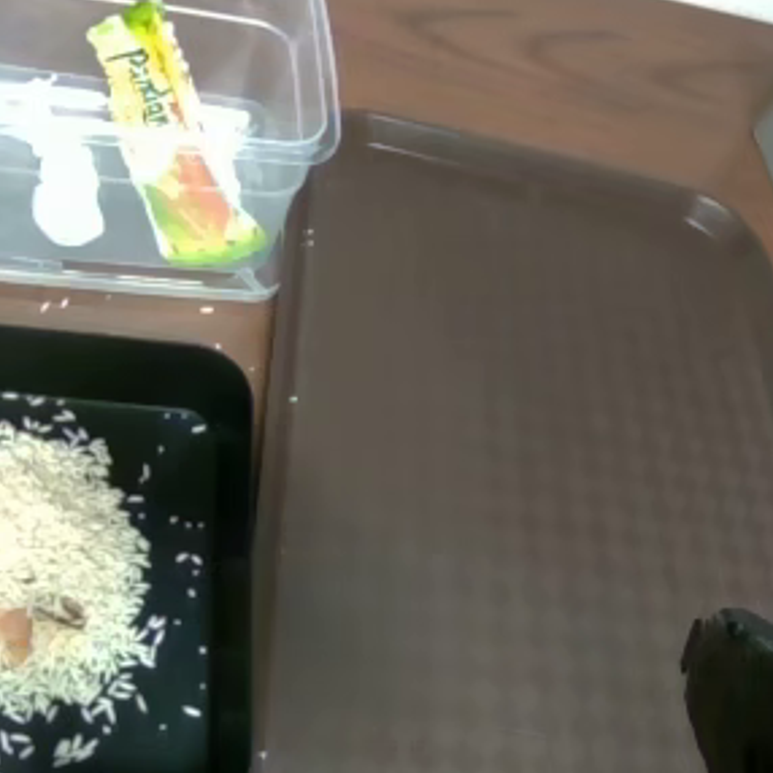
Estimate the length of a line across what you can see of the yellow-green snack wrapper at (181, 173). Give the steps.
True size ~ 13.7 cm
Endpoints: (112, 17), (222, 264)
Size in pixels = sqrt((222 - 112)**2 + (264 - 17)**2) = 270 px
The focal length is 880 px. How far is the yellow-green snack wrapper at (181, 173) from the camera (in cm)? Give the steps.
Depth = focal length * true size / size in pixels = 880 * 13.7 / 270 = 44.7 cm
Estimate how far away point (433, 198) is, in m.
0.513
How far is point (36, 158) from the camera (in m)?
0.364
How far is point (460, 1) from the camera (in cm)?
63.0
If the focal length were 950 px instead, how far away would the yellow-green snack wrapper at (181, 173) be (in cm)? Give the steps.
Depth = focal length * true size / size in pixels = 950 * 13.7 / 270 = 48.2 cm
